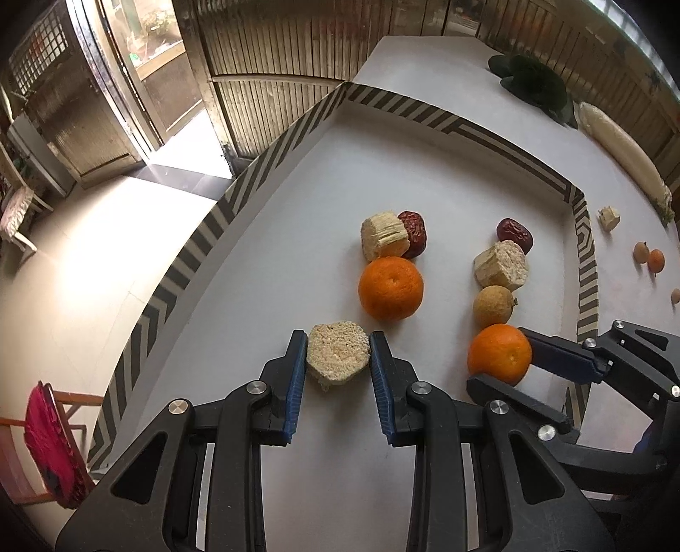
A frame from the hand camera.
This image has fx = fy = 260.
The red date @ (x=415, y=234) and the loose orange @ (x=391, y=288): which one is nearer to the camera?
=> loose orange
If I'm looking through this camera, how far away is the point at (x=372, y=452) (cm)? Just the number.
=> 10.7
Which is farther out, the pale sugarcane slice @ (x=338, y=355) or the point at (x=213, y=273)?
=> point at (x=213, y=273)
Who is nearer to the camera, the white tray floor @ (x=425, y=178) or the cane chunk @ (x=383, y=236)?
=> cane chunk
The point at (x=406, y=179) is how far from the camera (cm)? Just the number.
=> 16.9
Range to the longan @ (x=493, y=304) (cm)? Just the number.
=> 11.5
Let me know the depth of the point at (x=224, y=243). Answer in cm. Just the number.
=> 13.6
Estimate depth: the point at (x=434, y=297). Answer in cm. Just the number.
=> 13.7
